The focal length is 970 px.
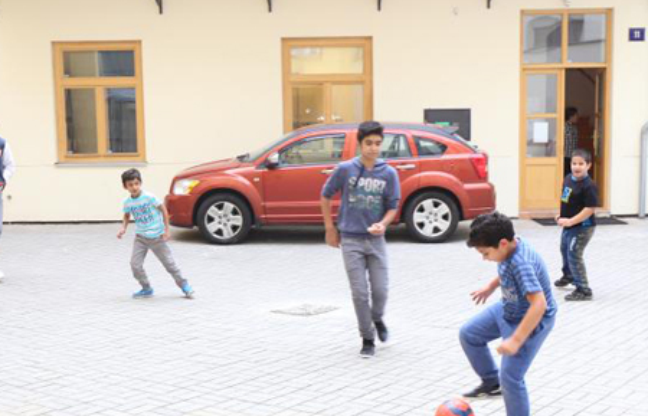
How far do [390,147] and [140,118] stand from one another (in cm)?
474

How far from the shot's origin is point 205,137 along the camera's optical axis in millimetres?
16133

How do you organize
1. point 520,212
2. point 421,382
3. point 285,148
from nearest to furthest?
point 421,382, point 285,148, point 520,212

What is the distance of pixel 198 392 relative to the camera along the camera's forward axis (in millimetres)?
6447

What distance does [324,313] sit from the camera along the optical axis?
9.13 metres

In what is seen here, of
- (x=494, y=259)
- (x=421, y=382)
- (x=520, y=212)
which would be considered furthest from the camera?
(x=520, y=212)

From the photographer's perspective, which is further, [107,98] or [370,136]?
[107,98]

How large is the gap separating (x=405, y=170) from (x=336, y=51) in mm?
3442

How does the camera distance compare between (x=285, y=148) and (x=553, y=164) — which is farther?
(x=553, y=164)

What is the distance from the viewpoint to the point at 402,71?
16072 millimetres

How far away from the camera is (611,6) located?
52.9ft

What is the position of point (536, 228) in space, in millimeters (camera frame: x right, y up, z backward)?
(3354, -320, -15337)

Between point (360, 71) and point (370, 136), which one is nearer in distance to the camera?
point (370, 136)

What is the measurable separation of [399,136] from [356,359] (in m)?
6.83

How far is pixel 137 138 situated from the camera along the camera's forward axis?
53.2 feet

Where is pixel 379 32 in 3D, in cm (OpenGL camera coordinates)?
(91, 288, -1599)

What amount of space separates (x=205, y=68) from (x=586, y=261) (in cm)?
722

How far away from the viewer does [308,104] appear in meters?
16.3

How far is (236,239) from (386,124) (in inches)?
106

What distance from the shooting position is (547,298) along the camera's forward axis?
5.21 meters

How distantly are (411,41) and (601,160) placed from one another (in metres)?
3.90

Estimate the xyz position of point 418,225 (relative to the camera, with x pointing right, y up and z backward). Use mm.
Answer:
(1337, -246, -13733)

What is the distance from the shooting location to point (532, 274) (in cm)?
505
